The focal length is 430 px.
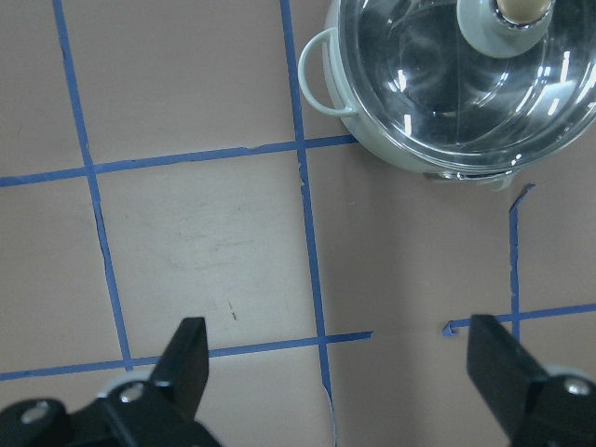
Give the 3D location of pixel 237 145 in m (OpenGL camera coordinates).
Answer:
(-0.070, 0.089, -0.483)

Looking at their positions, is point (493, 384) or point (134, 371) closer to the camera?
point (493, 384)

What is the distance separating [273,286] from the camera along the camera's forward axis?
19.79 inches

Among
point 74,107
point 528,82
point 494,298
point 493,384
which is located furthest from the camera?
point 494,298

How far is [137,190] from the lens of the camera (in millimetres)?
486

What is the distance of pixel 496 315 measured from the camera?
0.515 m

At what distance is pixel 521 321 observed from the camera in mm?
517

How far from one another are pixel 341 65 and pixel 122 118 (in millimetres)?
261

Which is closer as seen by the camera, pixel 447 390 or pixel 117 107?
pixel 117 107

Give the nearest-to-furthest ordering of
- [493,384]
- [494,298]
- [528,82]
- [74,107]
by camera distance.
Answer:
1. [493,384]
2. [528,82]
3. [74,107]
4. [494,298]

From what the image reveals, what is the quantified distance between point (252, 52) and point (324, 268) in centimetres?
25.4

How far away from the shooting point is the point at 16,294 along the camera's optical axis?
49.5 cm

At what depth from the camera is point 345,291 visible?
506 mm

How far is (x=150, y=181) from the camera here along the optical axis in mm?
485

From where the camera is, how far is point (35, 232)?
1.600 feet

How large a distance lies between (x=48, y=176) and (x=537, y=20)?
0.485 metres

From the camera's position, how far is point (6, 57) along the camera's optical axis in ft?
1.524

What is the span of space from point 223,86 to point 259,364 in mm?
323

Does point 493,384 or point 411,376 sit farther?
point 411,376

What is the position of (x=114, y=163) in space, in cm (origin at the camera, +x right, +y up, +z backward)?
(-20.7, 6.9, -48.1)

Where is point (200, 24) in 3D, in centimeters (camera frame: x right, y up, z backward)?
(-10.8, 21.8, -46.8)

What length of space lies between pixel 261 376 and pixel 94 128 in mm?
341

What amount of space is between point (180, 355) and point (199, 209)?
0.388 metres
